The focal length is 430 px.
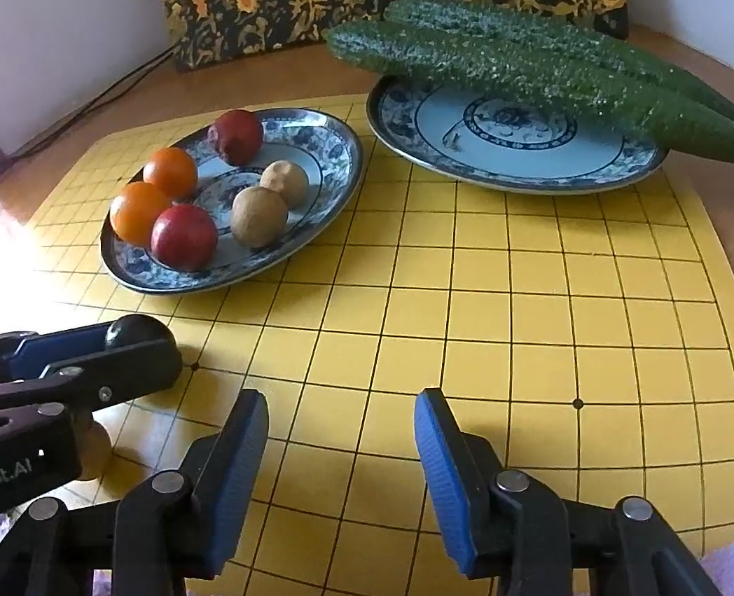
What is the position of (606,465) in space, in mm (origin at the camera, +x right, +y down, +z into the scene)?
(76, 52, 113)

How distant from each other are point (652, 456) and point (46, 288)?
0.311 meters

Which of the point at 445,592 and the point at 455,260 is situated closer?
the point at 445,592

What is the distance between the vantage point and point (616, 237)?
0.548 ft

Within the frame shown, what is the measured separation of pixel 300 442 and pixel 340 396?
21 mm

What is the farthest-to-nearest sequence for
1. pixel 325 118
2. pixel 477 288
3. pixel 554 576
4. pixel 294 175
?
pixel 325 118 → pixel 294 175 → pixel 477 288 → pixel 554 576

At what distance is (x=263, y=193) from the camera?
177 mm

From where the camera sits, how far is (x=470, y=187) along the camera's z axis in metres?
0.200

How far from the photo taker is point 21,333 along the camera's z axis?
0.425 feet

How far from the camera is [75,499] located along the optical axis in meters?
0.128

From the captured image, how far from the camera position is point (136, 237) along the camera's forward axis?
0.624 ft

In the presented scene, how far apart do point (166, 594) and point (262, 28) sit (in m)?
0.465

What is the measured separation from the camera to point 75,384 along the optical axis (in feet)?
0.327

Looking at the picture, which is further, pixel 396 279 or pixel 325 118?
pixel 325 118

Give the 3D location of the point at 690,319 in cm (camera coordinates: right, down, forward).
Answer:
(12.9, 0.9, 13.6)

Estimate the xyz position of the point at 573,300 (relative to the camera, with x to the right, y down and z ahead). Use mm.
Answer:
(79, 1, 152)

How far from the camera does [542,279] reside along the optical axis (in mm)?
161

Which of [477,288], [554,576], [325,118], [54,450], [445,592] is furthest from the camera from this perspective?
[325,118]

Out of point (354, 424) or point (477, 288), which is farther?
point (477, 288)

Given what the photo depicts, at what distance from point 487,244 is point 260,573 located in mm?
150

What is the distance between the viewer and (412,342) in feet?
0.503

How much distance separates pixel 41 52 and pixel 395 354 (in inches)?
23.04

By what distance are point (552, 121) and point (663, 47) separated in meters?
0.264
